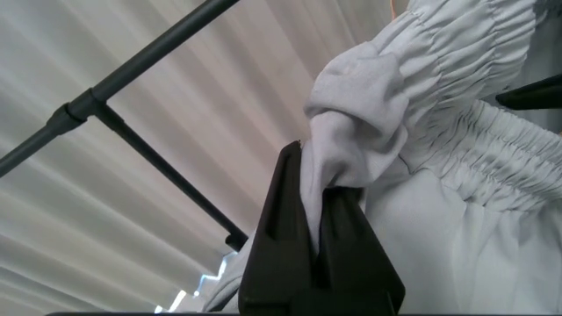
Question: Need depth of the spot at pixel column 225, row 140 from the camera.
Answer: It's 1217 millimeters away.

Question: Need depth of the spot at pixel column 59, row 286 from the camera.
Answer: It's 1341 millimeters away.

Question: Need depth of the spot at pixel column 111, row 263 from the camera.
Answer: It's 1366 millimeters away.

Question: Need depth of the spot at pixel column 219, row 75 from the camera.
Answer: It's 1075 millimeters away.

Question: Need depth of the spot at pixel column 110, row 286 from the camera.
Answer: It's 1428 millimeters away.

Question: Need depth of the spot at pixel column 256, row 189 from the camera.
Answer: It's 1376 millimeters away.

